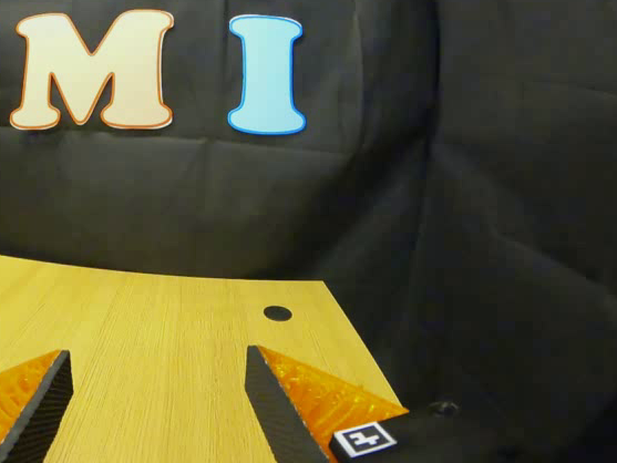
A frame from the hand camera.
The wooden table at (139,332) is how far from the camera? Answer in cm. 50.6 cm
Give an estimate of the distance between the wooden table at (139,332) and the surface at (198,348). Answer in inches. 3.9 in
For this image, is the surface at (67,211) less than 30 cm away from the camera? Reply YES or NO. NO
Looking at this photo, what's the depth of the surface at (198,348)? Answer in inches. 20.3 in
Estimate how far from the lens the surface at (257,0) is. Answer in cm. 62.5 cm
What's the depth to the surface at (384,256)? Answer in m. 0.909 m
